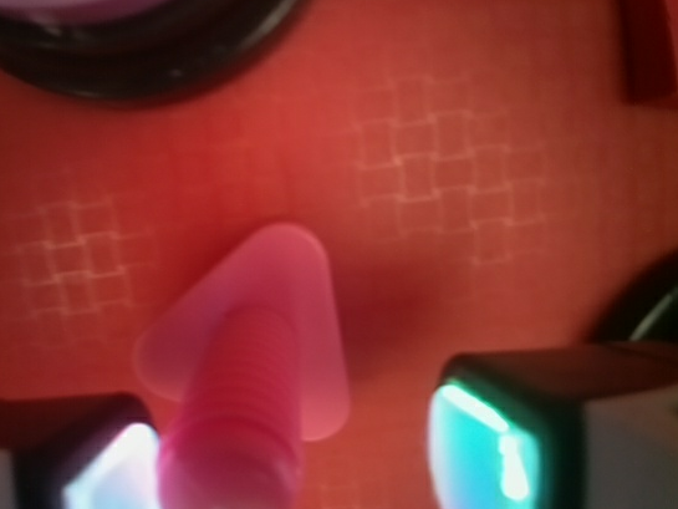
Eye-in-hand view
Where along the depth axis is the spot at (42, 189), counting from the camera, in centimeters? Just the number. 8.3
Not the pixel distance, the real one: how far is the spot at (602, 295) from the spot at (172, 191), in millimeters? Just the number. 105
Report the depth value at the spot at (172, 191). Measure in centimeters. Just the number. 8.7
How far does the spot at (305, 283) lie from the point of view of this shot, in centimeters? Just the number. 9.2
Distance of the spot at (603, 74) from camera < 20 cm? yep
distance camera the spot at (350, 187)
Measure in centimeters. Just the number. 9.2
